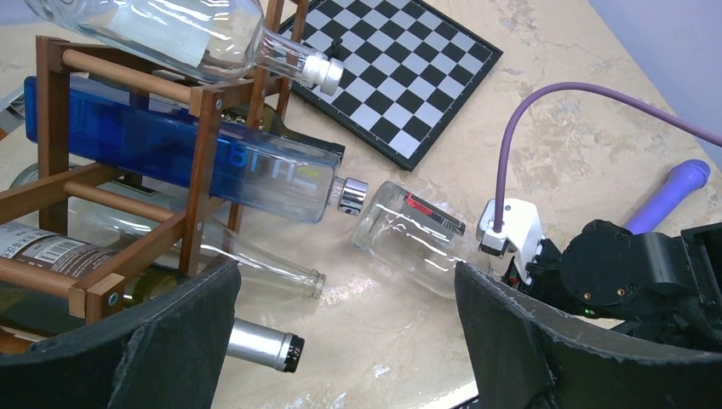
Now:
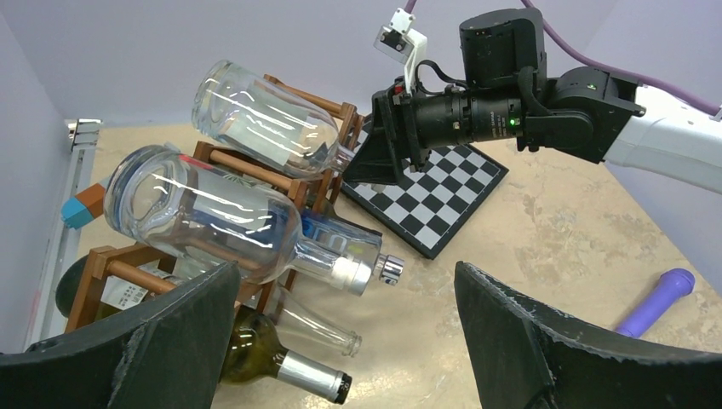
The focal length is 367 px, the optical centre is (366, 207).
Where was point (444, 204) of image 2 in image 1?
[424, 101]
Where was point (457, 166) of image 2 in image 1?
[440, 51]
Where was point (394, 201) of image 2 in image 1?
[362, 102]
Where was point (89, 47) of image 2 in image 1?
out of view
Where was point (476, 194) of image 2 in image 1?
[463, 86]
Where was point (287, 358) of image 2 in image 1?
hidden
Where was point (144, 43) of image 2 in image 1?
out of view
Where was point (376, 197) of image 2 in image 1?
[340, 98]
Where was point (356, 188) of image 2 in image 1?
[314, 89]
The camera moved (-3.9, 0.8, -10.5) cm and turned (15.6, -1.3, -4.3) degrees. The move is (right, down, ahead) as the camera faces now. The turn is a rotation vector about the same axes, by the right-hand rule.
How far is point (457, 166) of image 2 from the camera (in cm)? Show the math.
Match in image 1: (440, 51)
Lens distortion: small
Without the rotation = (440, 51) rotated by (-15.6, 1.3, 4.3) degrees = (450, 164)
Disparity in x = 450 - 457 = -7 px, too small to triangulate
Depth by eye ≈ 77.5 cm
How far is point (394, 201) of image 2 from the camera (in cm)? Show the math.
Match in image 1: (362, 102)
Lens distortion: small
Without the rotation = (362, 102) rotated by (-15.6, 1.3, 4.3) degrees = (374, 205)
Disparity in x = 374 - 394 = -20 px
Pixels from centre = 374 - 366 = 8 px
Depth = (focal length · move right - pixels from centre · move ahead) / disparity = (367 · (-3.9) - 8 · (-10.5)) / (-20) = (-1431.3 - (-84)) / (-20) = -1347.3 / (-20) = 67.4 cm
